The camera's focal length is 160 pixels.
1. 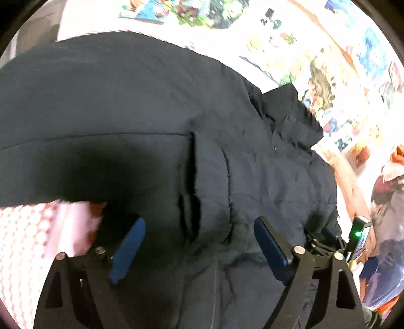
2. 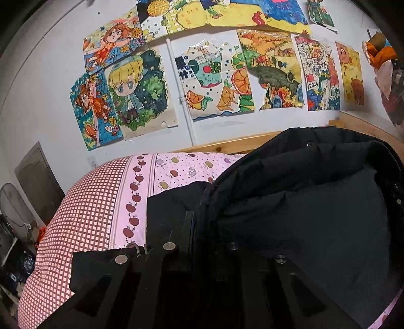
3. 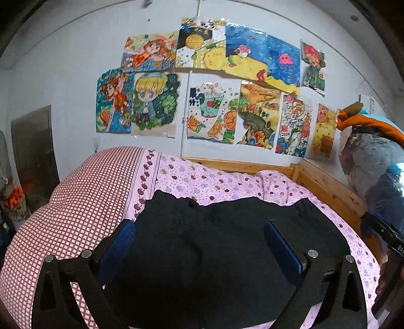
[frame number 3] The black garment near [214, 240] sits 240 millimeters from the camera.
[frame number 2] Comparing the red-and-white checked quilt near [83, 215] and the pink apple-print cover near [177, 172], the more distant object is the pink apple-print cover.
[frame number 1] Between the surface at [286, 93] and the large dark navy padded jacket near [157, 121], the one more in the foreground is the large dark navy padded jacket near [157, 121].
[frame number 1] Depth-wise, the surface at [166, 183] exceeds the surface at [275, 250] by 54 millimeters.
